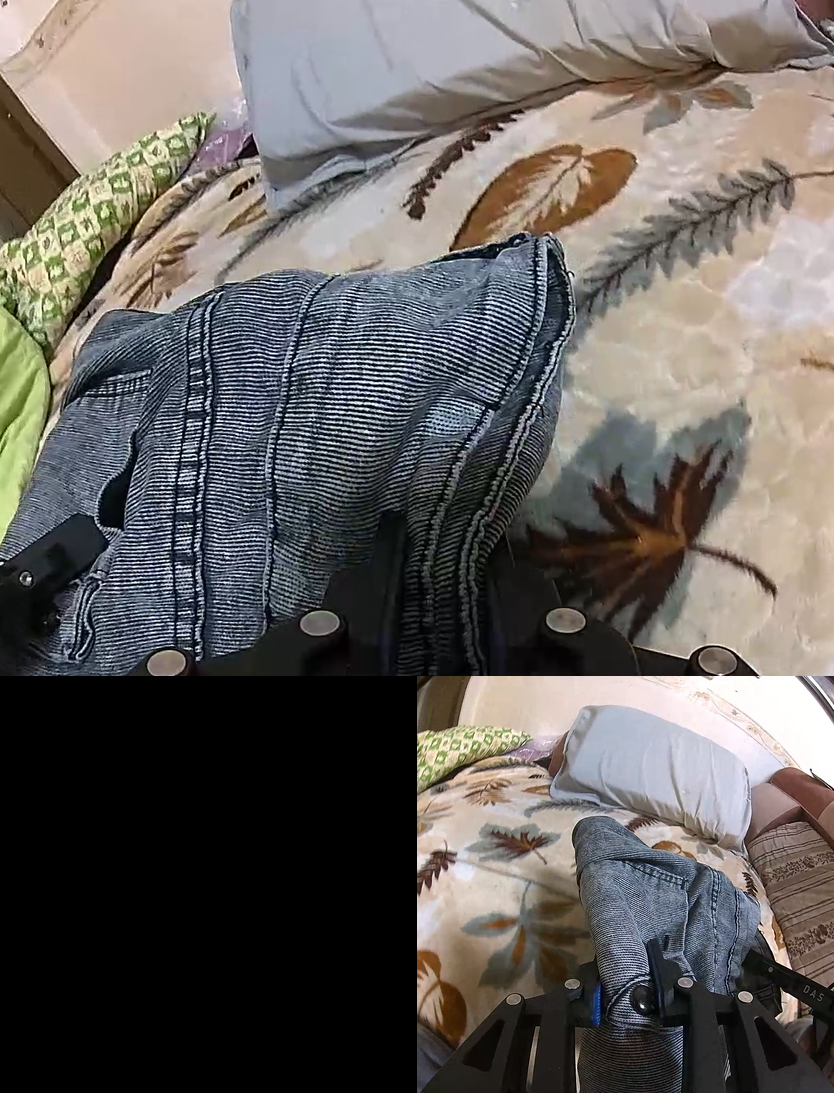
* **viewer distance to the pants seen at (304, 424) (inches):** 4.7
* **depth reading for the point at (709, 659) (inches):** 2.3
* **the point at (555, 525) distance to camera (inches):** 8.5
* **distance from camera to the point at (236, 2) (inches):** 24.4
* **the point at (376, 77) distance from lens (inches):** 19.9
* **the point at (458, 416) depth from viewpoint (inches):** 4.3
* **the point at (492, 368) depth value (inches):** 4.6
